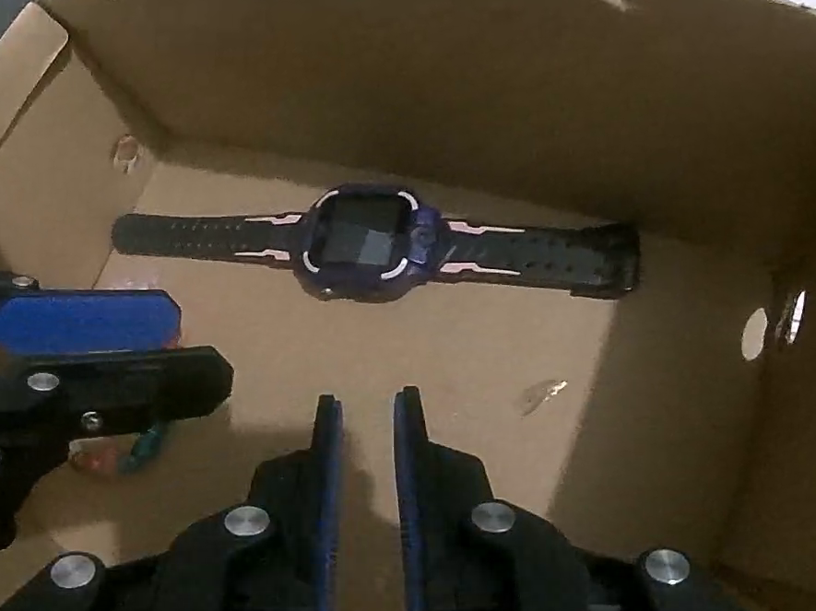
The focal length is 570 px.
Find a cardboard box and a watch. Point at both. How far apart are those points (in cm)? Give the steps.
Cardboard box: at (771, 140), depth: about 11.8 cm
Watch: at (366, 240), depth: about 21.0 cm
Difference across the image: about 10.8 cm
Depth difference = 21.0 - 11.8 = 9.2 cm
Distance = sqrt(difference across the image^2 + depth difference^2) = sqrt(10.8^2 + 9.2^2) = 14.2 cm
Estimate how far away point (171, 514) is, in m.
0.208
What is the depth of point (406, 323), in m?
0.207
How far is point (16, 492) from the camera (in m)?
0.079
